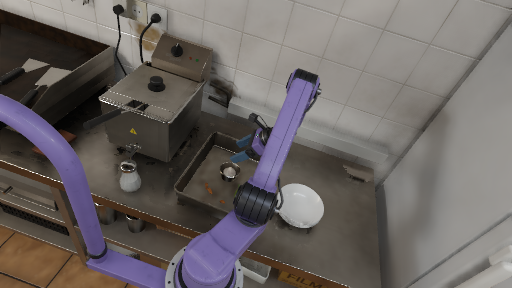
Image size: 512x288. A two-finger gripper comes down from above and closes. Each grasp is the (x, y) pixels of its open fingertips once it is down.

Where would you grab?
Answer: [[117, 172], [140, 169]]

